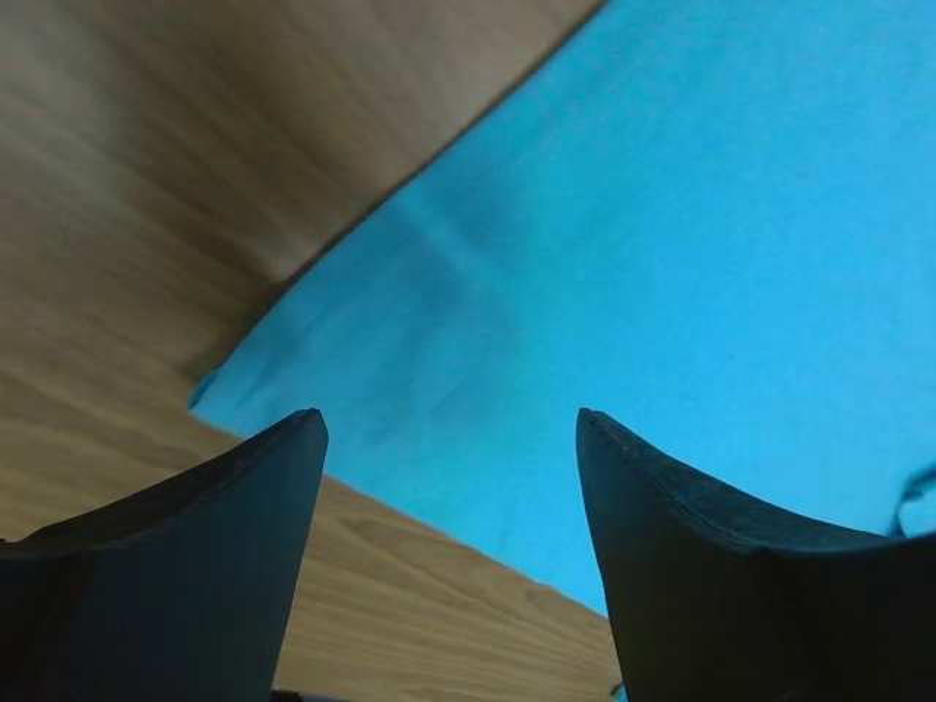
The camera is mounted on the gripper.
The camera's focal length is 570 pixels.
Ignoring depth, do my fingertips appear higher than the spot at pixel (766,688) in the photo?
Yes.
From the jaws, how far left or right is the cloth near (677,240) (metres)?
Right 0.073 m.
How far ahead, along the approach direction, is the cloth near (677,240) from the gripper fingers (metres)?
Approx. 0.066 m.
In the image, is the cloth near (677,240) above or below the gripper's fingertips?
Above.
